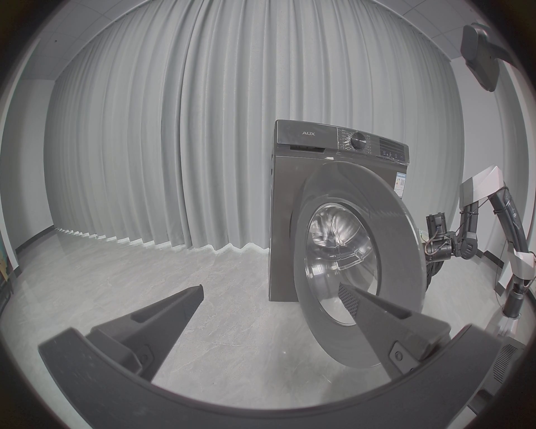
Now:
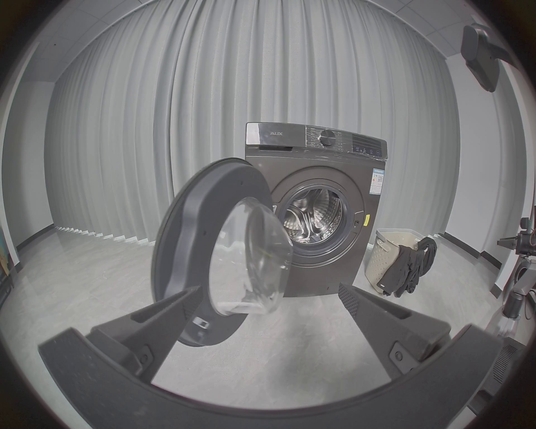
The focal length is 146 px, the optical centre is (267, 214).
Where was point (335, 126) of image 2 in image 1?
[350, 127]
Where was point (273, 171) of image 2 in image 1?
[304, 172]
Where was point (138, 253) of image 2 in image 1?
[144, 257]
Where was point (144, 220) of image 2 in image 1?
[150, 223]
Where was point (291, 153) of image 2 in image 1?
[323, 155]
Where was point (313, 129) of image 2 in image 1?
[343, 131]
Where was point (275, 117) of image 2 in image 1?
[292, 117]
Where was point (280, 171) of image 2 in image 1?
[312, 173]
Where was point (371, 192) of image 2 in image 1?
[395, 195]
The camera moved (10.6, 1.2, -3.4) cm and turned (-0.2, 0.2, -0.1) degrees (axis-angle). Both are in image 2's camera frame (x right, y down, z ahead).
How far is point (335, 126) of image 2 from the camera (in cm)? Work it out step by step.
In image 1: (350, 127)
Lens distortion: too large to triangulate
Estimated depth ≈ 91.5 cm
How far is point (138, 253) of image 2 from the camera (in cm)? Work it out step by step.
In image 1: (144, 257)
Lens distortion: too large to triangulate
Estimated depth ≈ 100.0 cm
